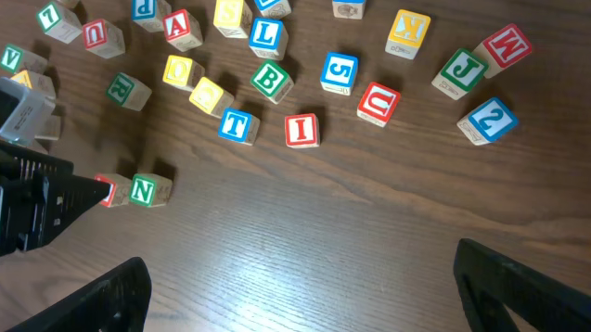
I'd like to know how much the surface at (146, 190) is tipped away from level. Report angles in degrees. ~2 degrees.
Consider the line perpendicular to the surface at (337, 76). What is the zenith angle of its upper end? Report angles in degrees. ~2 degrees.
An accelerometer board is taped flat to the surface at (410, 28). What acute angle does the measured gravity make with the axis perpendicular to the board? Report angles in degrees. ~2 degrees.
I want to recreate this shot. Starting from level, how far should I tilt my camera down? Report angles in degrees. ~79 degrees.
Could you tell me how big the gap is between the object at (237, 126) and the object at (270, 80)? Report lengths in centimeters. ~2 centimetres.
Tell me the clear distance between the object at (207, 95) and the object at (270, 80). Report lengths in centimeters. ~3 centimetres.
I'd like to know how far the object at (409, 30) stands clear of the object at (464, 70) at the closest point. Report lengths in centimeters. ~3 centimetres.
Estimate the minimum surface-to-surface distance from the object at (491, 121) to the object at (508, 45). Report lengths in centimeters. ~2 centimetres.
